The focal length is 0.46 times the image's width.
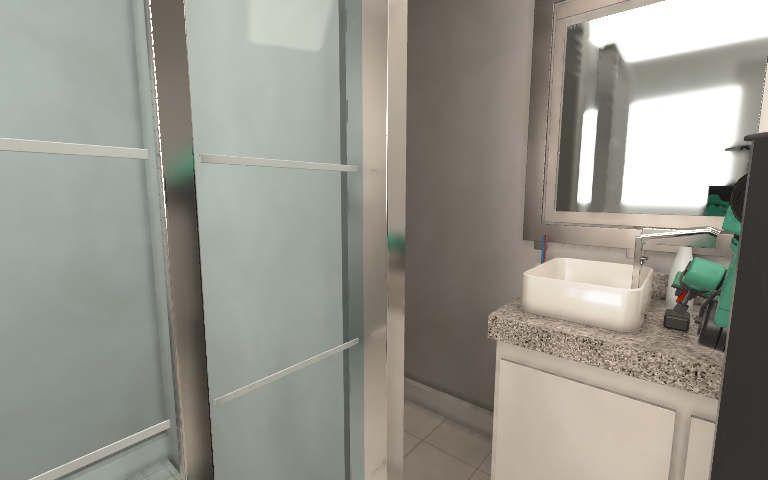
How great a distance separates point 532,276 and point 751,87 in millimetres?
933

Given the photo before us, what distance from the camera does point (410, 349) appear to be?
2232 mm

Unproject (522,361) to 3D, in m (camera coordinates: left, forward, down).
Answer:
(-0.457, 1.209, 0.401)

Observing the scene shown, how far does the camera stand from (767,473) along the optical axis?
37.1 centimetres

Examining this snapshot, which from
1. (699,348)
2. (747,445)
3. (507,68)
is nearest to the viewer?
(747,445)

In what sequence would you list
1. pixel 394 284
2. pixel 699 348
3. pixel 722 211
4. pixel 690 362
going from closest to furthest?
pixel 394 284, pixel 690 362, pixel 699 348, pixel 722 211

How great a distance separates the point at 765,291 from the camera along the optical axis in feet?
1.22

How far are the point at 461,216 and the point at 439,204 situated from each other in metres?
0.15

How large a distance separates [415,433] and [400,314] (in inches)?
57.39

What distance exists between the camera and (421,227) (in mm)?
2092

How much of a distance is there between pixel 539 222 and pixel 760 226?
132.4 cm

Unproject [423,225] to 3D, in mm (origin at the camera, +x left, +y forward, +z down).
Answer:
(-225, 2082, -82)

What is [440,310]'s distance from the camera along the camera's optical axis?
206.4 centimetres

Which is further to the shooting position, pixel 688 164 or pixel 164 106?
pixel 688 164

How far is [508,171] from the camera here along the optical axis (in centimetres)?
173.9

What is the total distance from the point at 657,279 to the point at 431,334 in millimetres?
1131

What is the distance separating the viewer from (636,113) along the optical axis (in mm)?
1387

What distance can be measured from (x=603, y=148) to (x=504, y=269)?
67.4 cm

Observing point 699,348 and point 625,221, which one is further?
point 625,221

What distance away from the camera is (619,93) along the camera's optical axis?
141.5cm

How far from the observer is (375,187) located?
71.6 centimetres

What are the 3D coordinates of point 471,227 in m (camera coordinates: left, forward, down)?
(-0.452, 1.891, -0.065)

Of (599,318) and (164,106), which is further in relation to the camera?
(599,318)
